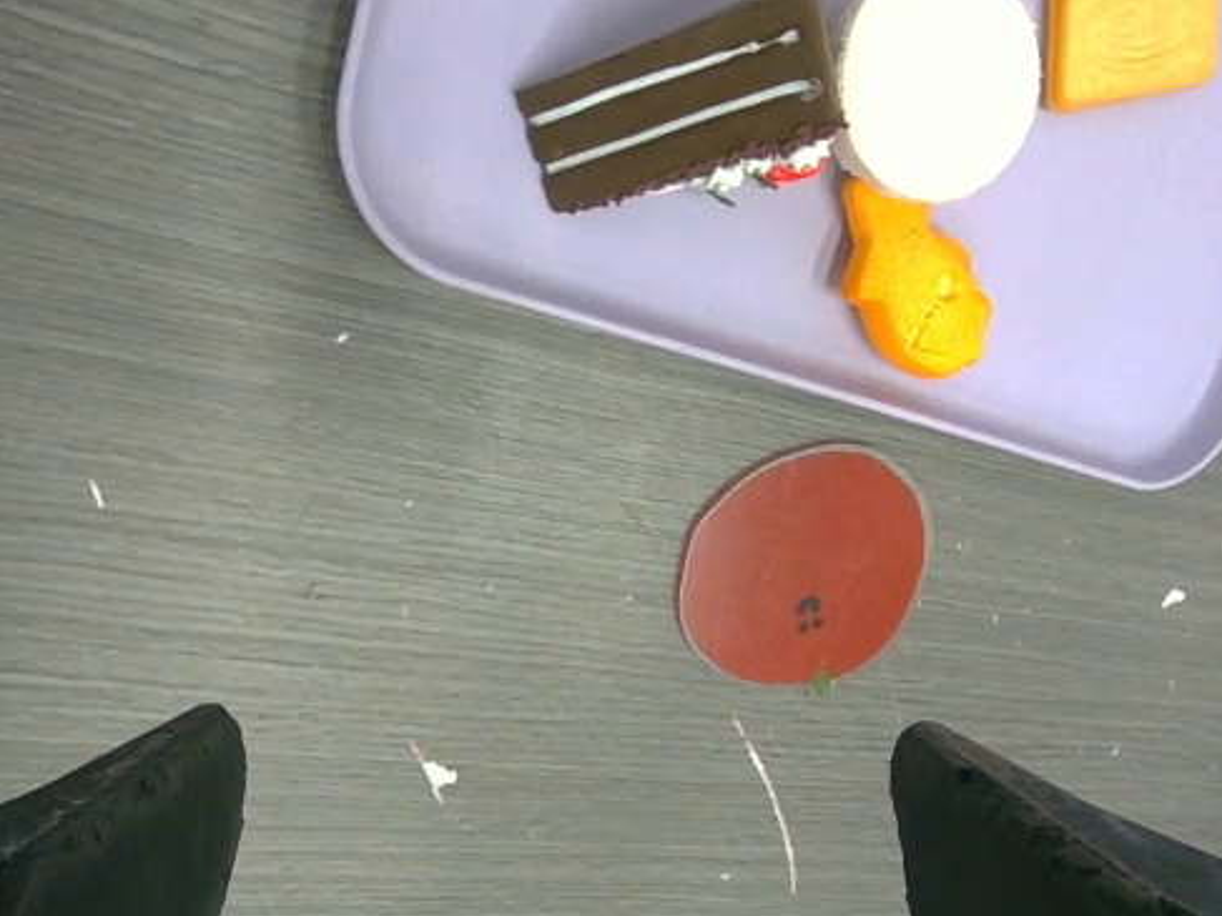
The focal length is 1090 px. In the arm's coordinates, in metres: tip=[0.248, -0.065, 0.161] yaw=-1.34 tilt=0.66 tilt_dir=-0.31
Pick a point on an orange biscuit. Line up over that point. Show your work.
Orange biscuit: at (1115, 53)
Spot straight below the gripper: (357, 508)
Offset right in the image ~ 0.213 m
Offset up in the image ~ 0.115 m
Image right, in the arm's axes = (cos(yaw), sin(yaw)) = (cos(-1.34), sin(-1.34)) = (0.229, -0.973)
Image up, in the arm's axes = (-sin(yaw), cos(yaw)) = (0.973, 0.229)
Move = offset right * image right + offset up * image up = 0.213 * (0.229, -0.973) + 0.115 * (0.973, 0.229) = (0.161, -0.181) m
Goal = tip + move = (0.248, -0.065) + (0.161, -0.181) = (0.409, -0.246) m
Length of the move = sqrt(0.161**2 + (-0.181)**2) = 0.242 m
Already lined up (within 0.02 m)? 0.242 >= 0.02, so no
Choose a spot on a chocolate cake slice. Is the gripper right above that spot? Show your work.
Chocolate cake slice: at (708, 111)
Spot straight below the gripper: (357, 508)
Offset right in the image ~ 0.077 m
Offset up in the image ~ 0.093 m
Image right, in the arm's axes = (cos(yaw), sin(yaw)) = (cos(-1.34), sin(-1.34)) = (0.229, -0.973)
Image up, in the arm's axes = (-sin(yaw), cos(yaw)) = (0.973, 0.229)
Move = offset right * image right + offset up * image up = 0.077 * (0.229, -0.973) + 0.093 * (0.973, 0.229) = (0.108, -0.054) m
Goal = tip + move = (0.248, -0.065) + (0.108, -0.054) = (0.356, -0.119) m
Length of the move = sqrt(0.108**2 + (-0.054)**2) = 0.121 m
Lined up (within 0.02 m)? 0.121 >= 0.02, so no
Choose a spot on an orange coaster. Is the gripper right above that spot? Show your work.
Orange coaster: at (804, 555)
Spot straight below the gripper: (357, 508)
Offset right in the image ~ 0.135 m
Offset up in the image ~ -0.027 m
Image right, in the arm's axes = (cos(yaw), sin(yaw)) = (cos(-1.34), sin(-1.34)) = (0.229, -0.973)
Image up, in the arm's axes = (-sin(yaw), cos(yaw)) = (0.973, 0.229)
Move = offset right * image right + offset up * image up = 0.135 * (0.229, -0.973) + (-0.027) * (0.973, 0.229) = (0.005, -0.138) m
Goal = tip + move = (0.248, -0.065) + (0.005, -0.138) = (0.253, -0.203) m
Length of the move = sqrt(0.005**2 + (-0.138)**2) = 0.138 m
Lined up (within 0.02 m)? 0.138 >= 0.02, so no
